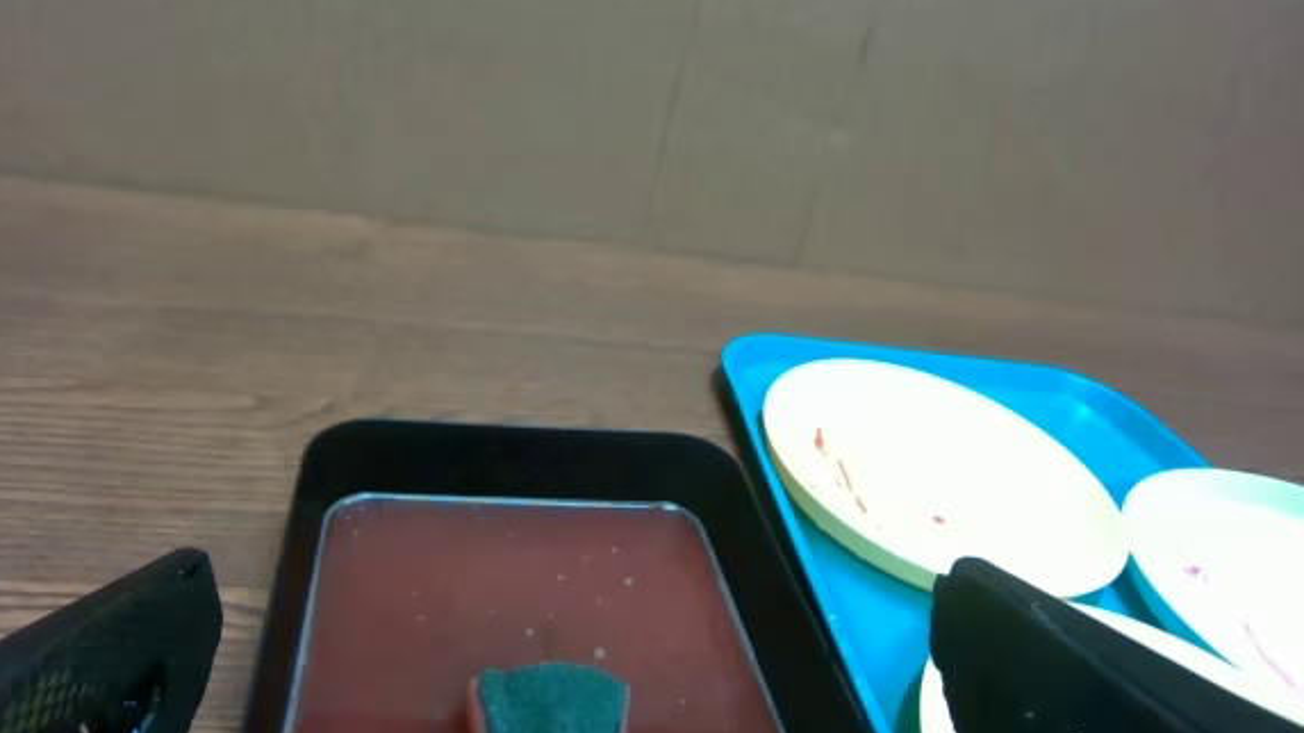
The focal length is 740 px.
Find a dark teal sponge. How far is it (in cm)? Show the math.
Position in the image: (547, 699)
Edge pixels: (472, 699), (626, 699)
Span in the image = 626 - 472 = 154 px
True span ≈ 4.9 cm
Distance from the camera = focal length × true span / span in the image = 740 × 4.9 / 154 = 23.5 cm
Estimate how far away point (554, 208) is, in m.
0.604
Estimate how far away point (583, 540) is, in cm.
32.9
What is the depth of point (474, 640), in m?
0.275
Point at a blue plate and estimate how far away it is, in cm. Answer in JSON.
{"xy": [1100, 422], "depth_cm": 50.0}
